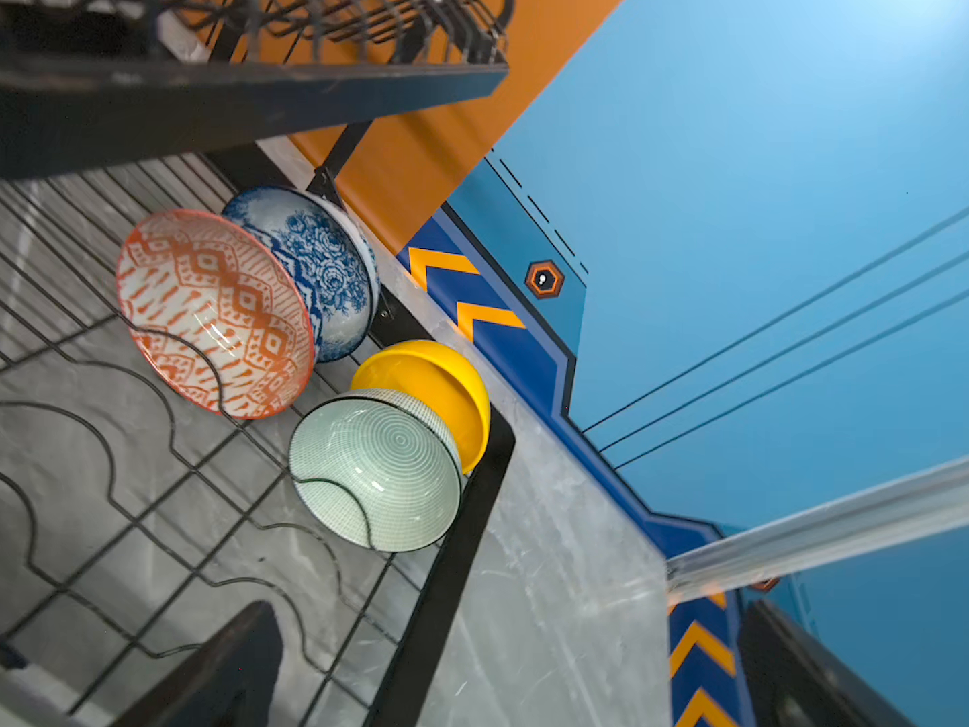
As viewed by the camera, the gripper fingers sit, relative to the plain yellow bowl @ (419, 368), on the right.
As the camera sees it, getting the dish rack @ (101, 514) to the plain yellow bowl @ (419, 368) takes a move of 14.4cm to the right, 7.0cm up and 9.7cm forward.
